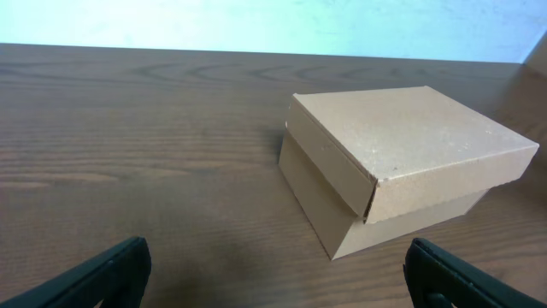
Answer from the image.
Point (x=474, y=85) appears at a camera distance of 66 cm.
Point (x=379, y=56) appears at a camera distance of 70 cm.
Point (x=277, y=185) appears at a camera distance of 32 cm.
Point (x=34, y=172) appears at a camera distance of 28 cm.
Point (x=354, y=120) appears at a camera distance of 25 cm.
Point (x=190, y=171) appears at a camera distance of 32 cm.
